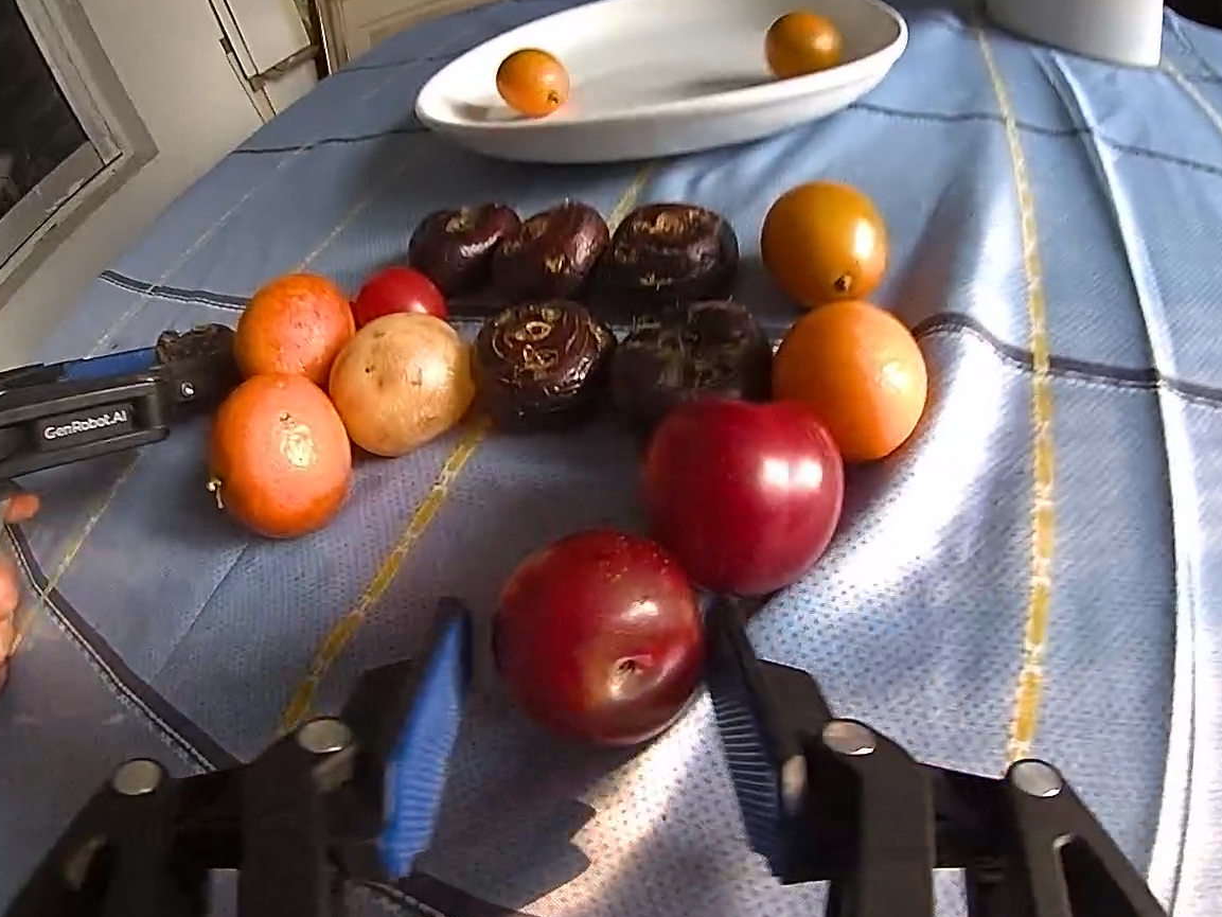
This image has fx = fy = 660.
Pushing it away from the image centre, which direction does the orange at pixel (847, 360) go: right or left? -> right
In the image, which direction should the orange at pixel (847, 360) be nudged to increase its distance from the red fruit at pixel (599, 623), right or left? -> right
